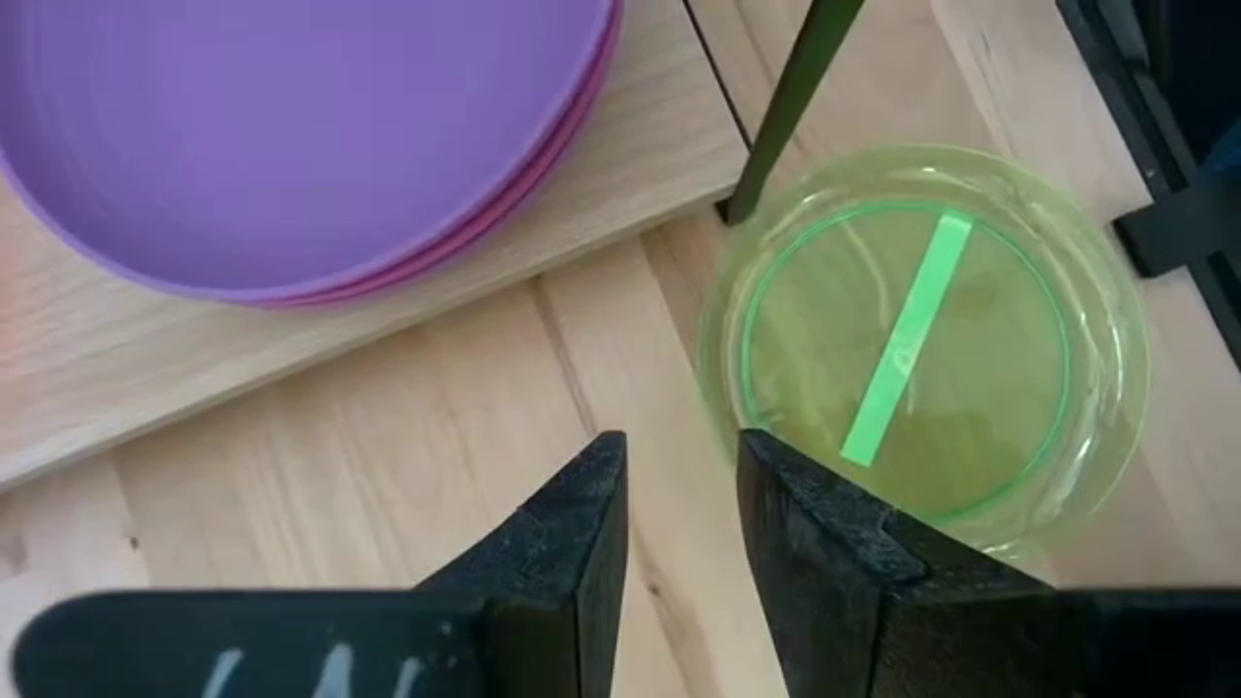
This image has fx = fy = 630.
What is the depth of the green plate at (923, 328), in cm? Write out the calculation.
True size ~ 16.3 cm
Edges: (733, 244), (1141, 418)
Apparent size = sqrt((1141 - 733)**2 + (418 - 244)**2) = 444 px
Distance from the camera = focal length * true size / apparent size = 630 * 16.3 / 444 = 23.1 cm
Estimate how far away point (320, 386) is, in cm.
24.9
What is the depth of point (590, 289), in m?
0.24
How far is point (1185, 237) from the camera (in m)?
0.23
